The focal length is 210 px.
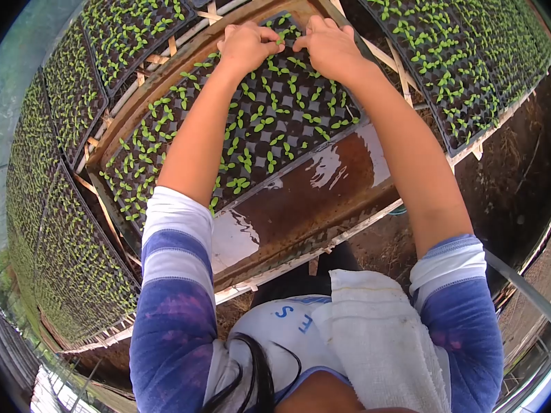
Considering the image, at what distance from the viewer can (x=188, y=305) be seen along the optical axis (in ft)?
0.598

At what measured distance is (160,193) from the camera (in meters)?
0.245

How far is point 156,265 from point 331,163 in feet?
1.202

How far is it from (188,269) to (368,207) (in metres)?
0.353

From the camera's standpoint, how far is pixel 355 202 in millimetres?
437

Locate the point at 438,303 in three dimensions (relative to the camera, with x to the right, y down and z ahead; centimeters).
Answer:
(16.3, 9.9, 15.0)

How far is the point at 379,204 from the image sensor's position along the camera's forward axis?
0.389 metres

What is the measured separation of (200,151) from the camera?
25.3 cm

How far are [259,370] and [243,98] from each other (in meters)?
0.414

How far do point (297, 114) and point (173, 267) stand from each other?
0.322 metres

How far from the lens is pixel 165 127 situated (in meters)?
0.390

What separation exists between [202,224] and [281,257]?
22.7 cm

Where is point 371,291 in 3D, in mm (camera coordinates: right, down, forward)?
(111, 100, 217)

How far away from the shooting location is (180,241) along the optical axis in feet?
0.726

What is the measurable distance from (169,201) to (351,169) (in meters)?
0.350

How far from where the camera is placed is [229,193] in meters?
0.426

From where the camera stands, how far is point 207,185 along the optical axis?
0.285 metres

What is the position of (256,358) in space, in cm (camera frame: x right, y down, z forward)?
(-1.9, 13.9, 15.8)
